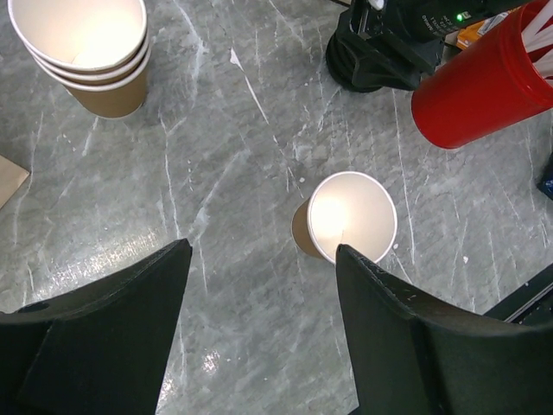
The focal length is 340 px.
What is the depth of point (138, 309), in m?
0.096
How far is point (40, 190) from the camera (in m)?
0.318
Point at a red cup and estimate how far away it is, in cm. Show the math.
Pixel: (490, 88)
Endpoints: (473, 45), (508, 125)
Span in the image = sqrt((508 - 473)^2 + (125 - 45)^2) = 87 px
True span: about 9.7 cm
Depth = focal length * true span / span in the image = 340 * 9.7 / 87 = 37.9 cm
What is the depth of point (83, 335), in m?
0.069
